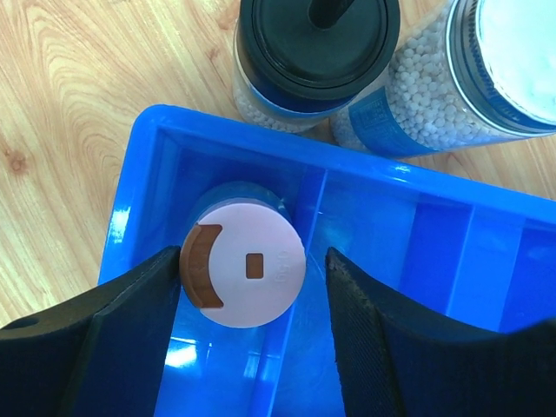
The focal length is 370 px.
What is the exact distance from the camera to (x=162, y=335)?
0.122 m

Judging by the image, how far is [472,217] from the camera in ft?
0.659

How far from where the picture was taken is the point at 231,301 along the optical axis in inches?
5.39

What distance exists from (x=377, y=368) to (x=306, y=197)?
0.145 metres

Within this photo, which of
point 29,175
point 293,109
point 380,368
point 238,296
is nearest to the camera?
point 380,368

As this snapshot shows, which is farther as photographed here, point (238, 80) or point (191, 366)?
point (191, 366)

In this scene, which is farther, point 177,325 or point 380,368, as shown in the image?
point 177,325

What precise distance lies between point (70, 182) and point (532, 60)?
0.793ft

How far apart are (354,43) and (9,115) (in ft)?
0.703

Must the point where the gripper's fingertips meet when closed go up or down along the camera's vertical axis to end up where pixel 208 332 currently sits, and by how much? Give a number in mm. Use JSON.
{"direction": "down", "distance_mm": 64}

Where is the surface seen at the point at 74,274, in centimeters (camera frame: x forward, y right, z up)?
(23.7, -13.2, -4.3)

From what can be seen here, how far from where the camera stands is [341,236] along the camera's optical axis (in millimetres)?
254

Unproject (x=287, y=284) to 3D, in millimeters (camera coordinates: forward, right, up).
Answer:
(139, 3, -28)

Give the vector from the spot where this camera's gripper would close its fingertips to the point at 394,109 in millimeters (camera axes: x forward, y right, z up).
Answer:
(11, 61, 61)

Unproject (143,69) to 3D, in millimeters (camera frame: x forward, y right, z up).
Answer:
(235, -86, 89)

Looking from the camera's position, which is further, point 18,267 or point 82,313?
point 18,267

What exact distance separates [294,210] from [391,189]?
0.212 ft

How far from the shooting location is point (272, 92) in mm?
151

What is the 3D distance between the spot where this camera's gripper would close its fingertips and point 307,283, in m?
0.114

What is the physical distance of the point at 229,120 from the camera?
161mm

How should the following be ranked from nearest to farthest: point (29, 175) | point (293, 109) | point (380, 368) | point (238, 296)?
point (380, 368) < point (238, 296) < point (293, 109) < point (29, 175)

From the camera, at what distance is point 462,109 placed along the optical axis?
12.4cm

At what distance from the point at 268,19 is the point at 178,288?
106 mm

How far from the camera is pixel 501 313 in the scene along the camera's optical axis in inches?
10.75

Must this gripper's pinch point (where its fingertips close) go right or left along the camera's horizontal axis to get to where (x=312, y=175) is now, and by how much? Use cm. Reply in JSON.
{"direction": "right", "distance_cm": 3.0}

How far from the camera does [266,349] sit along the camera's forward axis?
238 millimetres

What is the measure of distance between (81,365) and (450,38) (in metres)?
0.131
